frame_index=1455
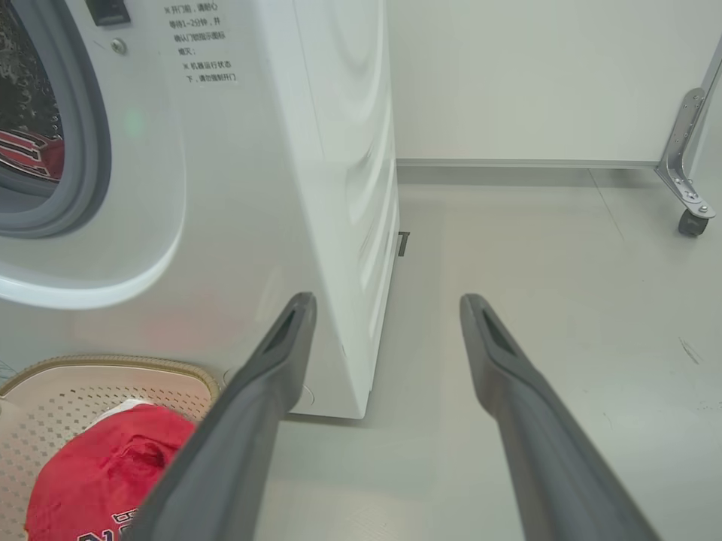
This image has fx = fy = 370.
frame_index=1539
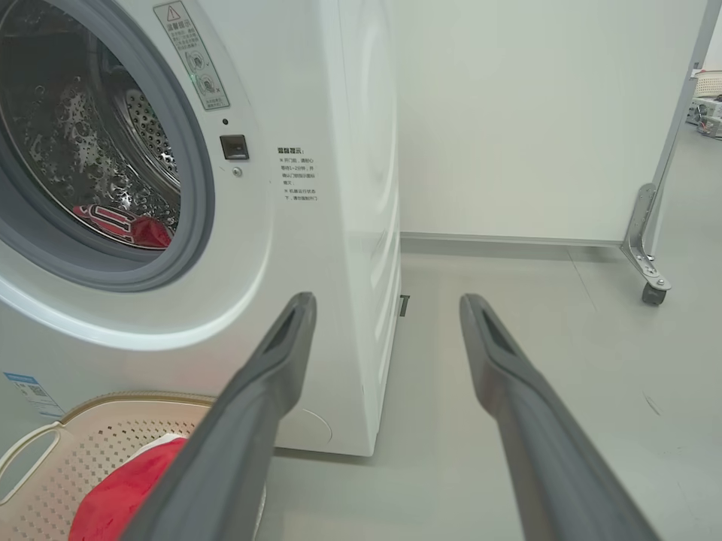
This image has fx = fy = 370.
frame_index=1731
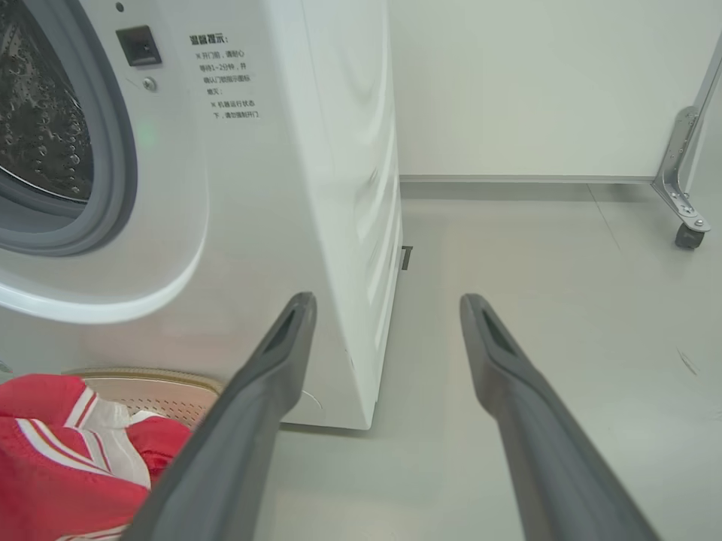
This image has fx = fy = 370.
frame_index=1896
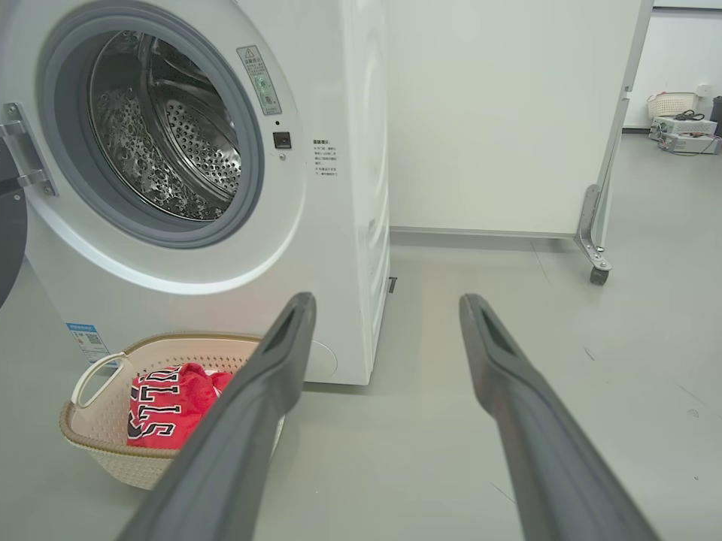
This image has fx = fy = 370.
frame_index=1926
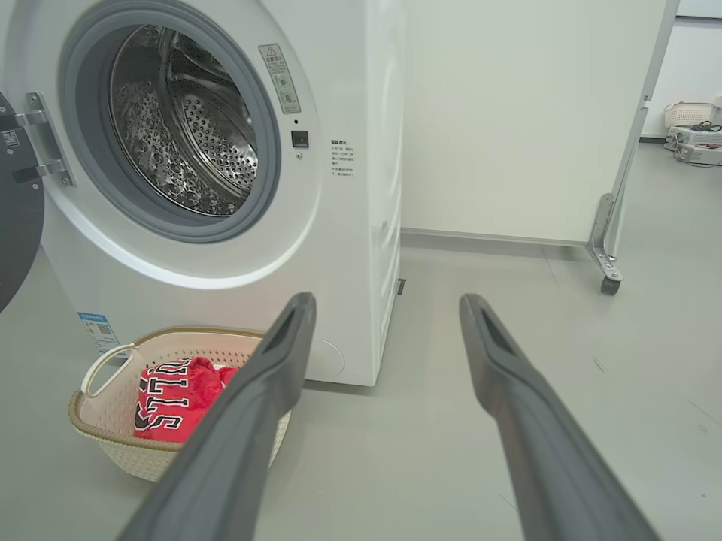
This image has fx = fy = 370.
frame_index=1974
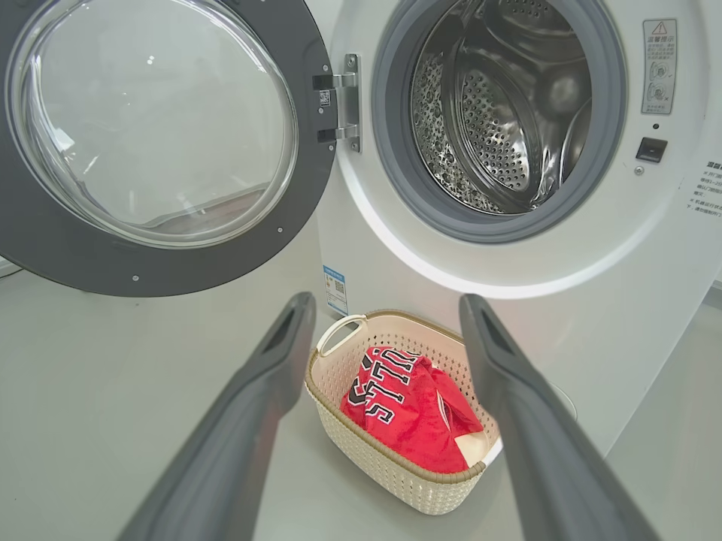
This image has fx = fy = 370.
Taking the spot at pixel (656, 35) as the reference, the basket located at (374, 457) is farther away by 0.145 m.
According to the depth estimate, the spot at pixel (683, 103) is 0.328 m from the camera.
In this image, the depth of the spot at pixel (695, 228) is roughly 0.339 m.
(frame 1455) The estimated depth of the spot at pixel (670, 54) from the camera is 0.669 m.
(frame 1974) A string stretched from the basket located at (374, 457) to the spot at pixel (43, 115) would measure 0.529 m.
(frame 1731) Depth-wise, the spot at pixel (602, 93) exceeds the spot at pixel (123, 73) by 0.489 m.
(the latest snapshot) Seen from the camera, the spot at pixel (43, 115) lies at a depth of 0.365 m.
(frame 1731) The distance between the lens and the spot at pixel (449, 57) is 0.763 m.
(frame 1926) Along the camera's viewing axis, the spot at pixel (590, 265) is 1.157 m out.
